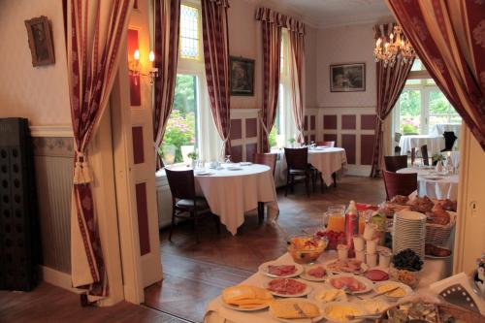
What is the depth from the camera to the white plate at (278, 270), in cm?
193.3
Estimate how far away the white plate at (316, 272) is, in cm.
186.2
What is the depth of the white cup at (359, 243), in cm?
200.8
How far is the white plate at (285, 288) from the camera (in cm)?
171.6
